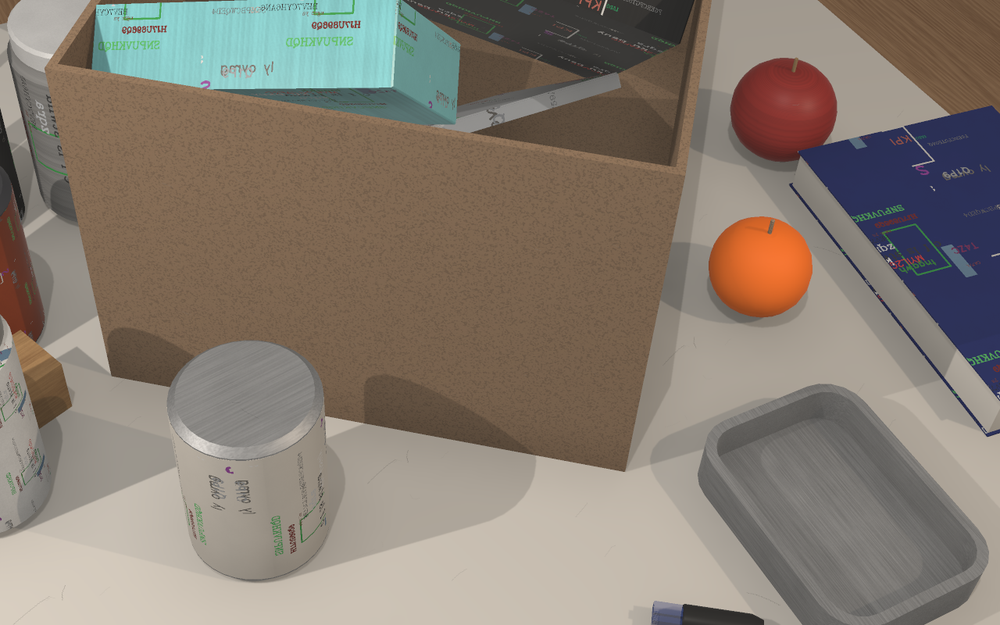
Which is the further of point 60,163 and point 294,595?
point 60,163

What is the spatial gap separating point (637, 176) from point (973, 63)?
2.195 m

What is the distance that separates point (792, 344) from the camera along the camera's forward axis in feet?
2.841

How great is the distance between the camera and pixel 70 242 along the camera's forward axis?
89.0 centimetres

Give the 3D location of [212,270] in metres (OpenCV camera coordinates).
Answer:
(-0.150, -0.022, 0.736)

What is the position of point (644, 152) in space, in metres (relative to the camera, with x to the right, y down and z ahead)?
(0.099, -0.110, 0.978)

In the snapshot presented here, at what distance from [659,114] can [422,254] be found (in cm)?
36.2

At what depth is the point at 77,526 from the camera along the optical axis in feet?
2.450

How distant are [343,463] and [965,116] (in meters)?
0.504

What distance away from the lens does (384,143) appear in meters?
0.652

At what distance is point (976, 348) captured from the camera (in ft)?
2.726

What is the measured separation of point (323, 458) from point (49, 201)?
0.312m

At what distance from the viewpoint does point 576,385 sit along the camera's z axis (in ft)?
2.452

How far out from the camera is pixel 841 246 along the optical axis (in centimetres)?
92.6

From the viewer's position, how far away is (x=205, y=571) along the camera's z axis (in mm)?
733

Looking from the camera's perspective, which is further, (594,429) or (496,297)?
(594,429)

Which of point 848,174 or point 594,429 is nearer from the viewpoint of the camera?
point 594,429
